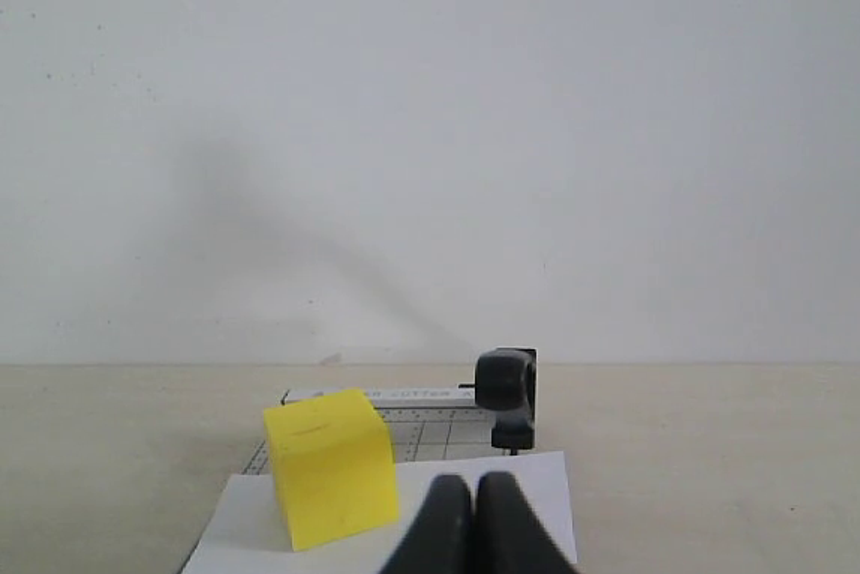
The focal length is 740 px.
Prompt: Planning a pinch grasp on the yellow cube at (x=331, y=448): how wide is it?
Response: 0.063 m

